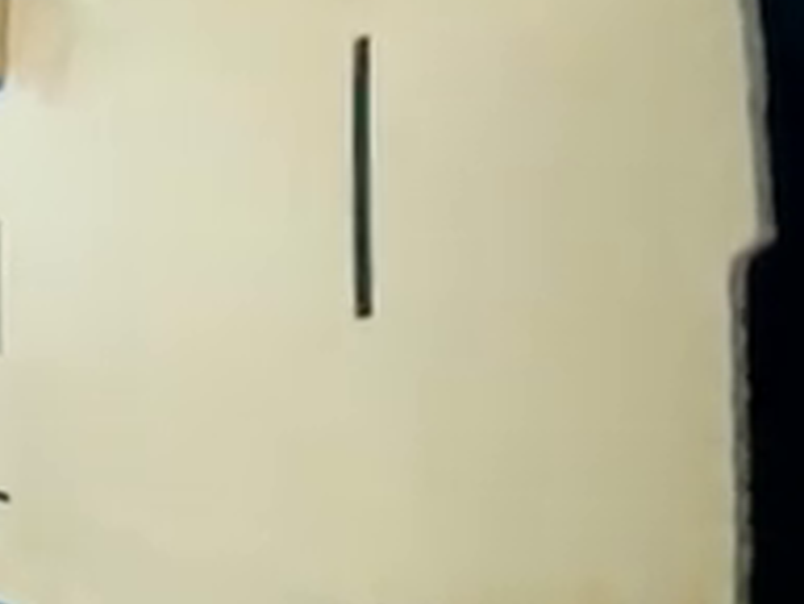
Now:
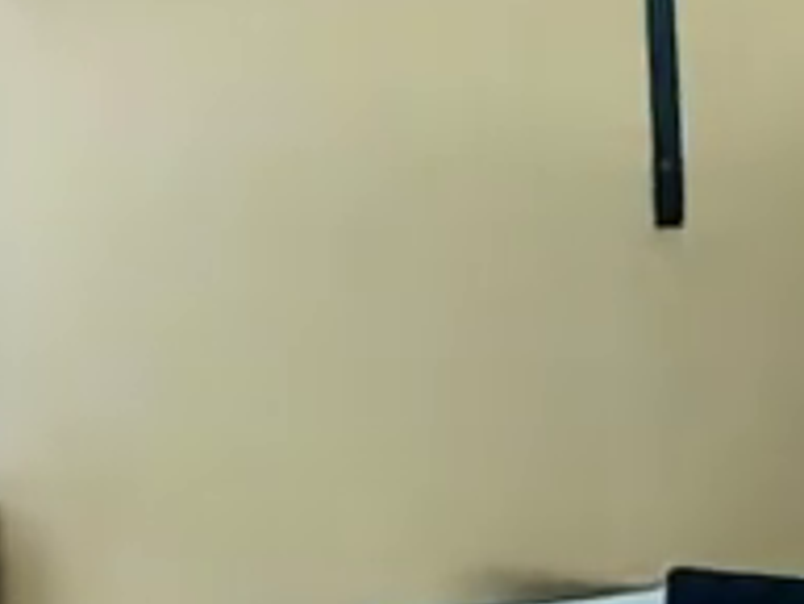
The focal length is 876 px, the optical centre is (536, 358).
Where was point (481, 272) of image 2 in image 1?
[263, 356]
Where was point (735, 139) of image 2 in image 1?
[402, 233]
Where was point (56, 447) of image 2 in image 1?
[76, 478]
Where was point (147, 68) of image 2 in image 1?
[103, 181]
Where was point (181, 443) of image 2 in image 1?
[132, 480]
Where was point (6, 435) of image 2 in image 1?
[52, 466]
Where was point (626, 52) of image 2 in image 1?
[338, 157]
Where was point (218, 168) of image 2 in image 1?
[138, 265]
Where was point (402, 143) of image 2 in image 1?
[222, 247]
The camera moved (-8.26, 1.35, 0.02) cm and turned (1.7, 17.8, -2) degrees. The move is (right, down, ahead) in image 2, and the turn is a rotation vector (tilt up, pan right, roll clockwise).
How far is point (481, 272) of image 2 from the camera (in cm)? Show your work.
In image 1: (263, 356)
Lens distortion: too large to triangulate
Estimated depth ~ 12.6 cm
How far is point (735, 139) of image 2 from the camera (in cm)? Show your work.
In image 1: (402, 233)
Lens distortion: too large to triangulate
Estimated depth ~ 11.3 cm
